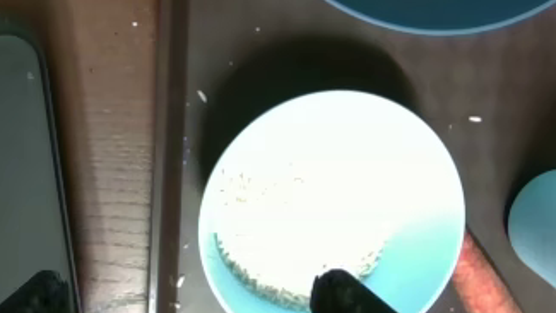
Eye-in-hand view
[request] What's the distance to the spot at pixel (517,248) from the camera position?
A: 0.714 m B: 3.451 m C: 1.569 m D: 0.325 m
[reply] D
[request] How far apart, point to point, are the spot at pixel (495,185) and the spot at pixel (48,312)?
A: 0.284 m B: 0.398 m
[reply] A
[request] The spot at pixel (454,103) is less than 0.2 m from camera, true?
A: Yes B: No
[reply] B
[request] How far does the spot at pixel (48,312) lie from the point of view of this shot?
A: 0.043 m B: 0.080 m C: 0.148 m D: 0.023 m
[reply] B
[request] For the spot at pixel (495,185) and the spot at pixel (307,19), which is farther from the camera?
A: the spot at pixel (307,19) B: the spot at pixel (495,185)
[reply] B
[request] depth of the spot at pixel (269,67)
A: 1.039 m B: 2.004 m C: 0.279 m D: 0.538 m
[reply] C
[request] what depth is the spot at pixel (485,298) at
A: 0.311 m B: 0.187 m
[reply] A
